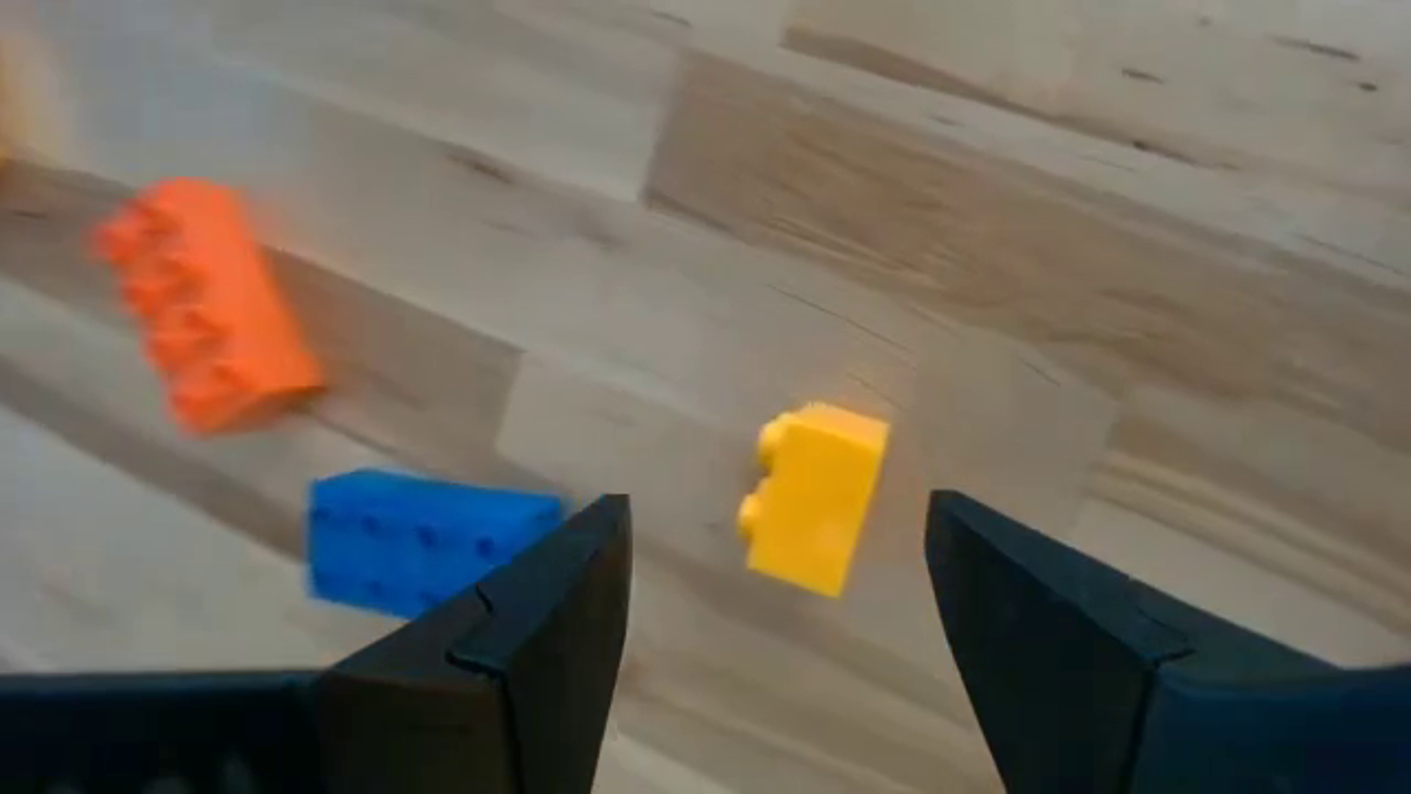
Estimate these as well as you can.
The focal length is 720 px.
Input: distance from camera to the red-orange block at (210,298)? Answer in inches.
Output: Estimated at 7.4 in.
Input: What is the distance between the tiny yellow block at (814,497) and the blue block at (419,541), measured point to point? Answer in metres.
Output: ~0.102 m
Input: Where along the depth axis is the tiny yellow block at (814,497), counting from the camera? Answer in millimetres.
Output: I'd say 140 mm.
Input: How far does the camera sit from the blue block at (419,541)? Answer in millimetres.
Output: Depth: 178 mm.
